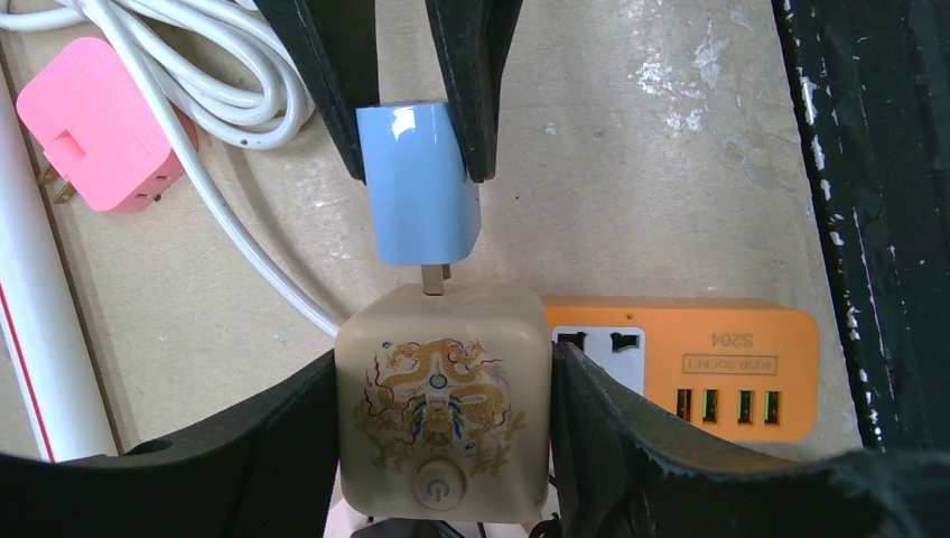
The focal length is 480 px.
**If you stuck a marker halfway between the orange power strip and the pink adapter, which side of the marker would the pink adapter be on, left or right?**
left

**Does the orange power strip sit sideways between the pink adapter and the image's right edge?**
yes

